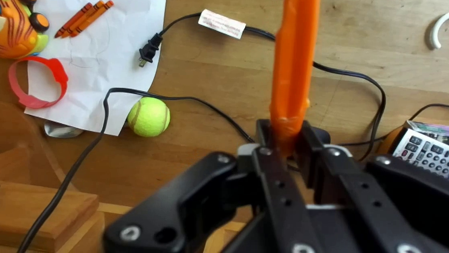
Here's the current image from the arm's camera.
Query: Can you tell me whether the toy car or the orange handle located at (295, 38) is closer to the camera?
a. the orange handle
b. the toy car
Result: a
Query: Is the tennis ball's width bigger than 100 millimeters?
a. Yes
b. No
Result: b
Query: In three-dimensional space, how far apart are the tennis ball located at (149, 114) and the toy car located at (9, 27)?
a. 486 millimeters
b. 234 millimeters
c. 113 millimeters
Result: b
